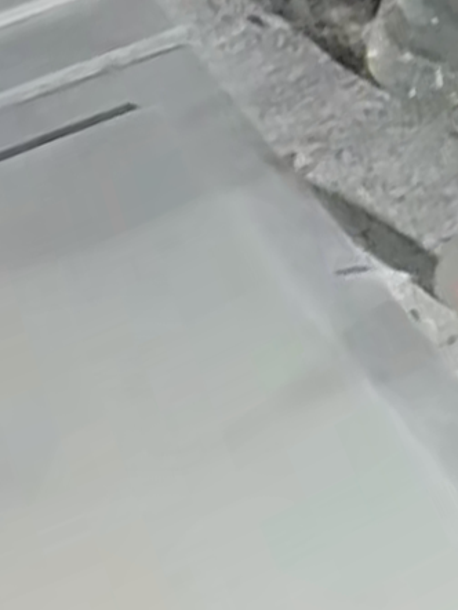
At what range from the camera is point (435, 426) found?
479mm

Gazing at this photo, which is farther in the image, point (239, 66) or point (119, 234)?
point (239, 66)

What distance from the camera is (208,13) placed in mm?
647

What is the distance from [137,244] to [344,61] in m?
0.201

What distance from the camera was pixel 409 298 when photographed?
1.744 feet

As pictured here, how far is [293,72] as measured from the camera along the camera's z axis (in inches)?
24.54

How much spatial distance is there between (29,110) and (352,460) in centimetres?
27.4

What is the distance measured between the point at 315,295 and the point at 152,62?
0.612 ft

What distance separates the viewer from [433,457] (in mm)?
469

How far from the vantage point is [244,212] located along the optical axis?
0.536 meters

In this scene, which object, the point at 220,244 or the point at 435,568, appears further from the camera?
the point at 220,244

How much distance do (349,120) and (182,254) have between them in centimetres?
15.1

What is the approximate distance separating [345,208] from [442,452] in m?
0.154

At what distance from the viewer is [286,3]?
2.153 ft

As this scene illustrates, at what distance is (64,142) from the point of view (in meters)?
0.564

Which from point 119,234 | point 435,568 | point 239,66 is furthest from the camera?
point 239,66

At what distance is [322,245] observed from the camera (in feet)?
1.772

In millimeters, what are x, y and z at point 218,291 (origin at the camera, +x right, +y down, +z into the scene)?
(-5, -6, 504)

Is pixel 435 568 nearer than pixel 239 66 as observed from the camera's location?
Yes

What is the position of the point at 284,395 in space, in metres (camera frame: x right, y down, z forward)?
(0.025, 0.042, 0.474)

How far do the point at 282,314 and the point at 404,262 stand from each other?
0.274 feet

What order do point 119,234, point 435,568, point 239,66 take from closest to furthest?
point 435,568 < point 119,234 < point 239,66

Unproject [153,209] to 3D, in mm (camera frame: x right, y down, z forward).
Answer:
(-39, -48, 530)
